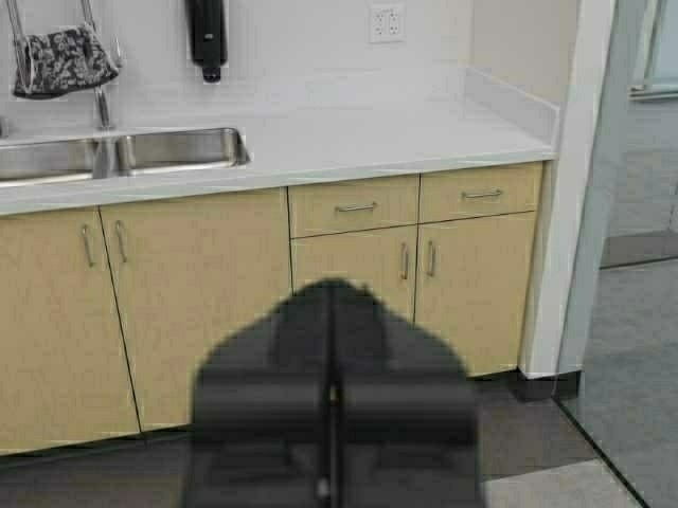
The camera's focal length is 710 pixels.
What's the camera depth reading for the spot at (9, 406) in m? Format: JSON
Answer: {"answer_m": 1.72}
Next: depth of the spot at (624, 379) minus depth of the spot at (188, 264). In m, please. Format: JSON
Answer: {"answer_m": 0.46}
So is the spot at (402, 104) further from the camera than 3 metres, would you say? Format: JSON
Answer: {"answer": false}
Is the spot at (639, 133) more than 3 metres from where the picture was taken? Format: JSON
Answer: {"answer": false}
